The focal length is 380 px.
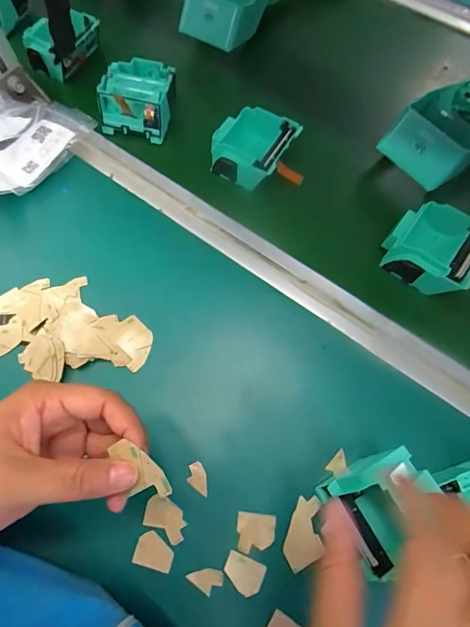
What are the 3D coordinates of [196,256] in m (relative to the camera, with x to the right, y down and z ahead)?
(-0.039, -0.058, 0.387)

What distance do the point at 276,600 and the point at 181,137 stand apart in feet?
1.549

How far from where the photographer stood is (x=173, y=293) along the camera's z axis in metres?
0.385

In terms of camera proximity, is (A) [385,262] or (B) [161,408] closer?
(B) [161,408]

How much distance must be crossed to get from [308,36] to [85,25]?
27.7 cm

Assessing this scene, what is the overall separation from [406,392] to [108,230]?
330 mm

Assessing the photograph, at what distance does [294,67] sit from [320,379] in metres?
0.419

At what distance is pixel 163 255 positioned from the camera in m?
0.391

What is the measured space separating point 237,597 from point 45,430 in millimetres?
190

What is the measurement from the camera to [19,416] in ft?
0.679

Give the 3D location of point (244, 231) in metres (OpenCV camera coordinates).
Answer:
(0.010, -0.084, 0.390)

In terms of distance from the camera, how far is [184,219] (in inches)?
15.51

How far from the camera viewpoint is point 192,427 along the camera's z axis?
12.94 inches

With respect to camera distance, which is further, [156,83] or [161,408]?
[156,83]

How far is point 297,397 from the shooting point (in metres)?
0.342

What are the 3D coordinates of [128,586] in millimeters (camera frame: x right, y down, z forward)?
(-79, 202, 281)

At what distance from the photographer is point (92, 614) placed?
0.218m

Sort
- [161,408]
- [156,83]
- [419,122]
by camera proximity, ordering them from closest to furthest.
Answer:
[161,408] → [419,122] → [156,83]

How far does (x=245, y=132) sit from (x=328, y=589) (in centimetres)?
39.4

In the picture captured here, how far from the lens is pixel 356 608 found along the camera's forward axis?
16.4 centimetres

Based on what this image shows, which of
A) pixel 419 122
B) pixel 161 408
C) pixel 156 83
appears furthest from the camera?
pixel 156 83

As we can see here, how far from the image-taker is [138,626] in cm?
23.1

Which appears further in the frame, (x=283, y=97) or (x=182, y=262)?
(x=283, y=97)
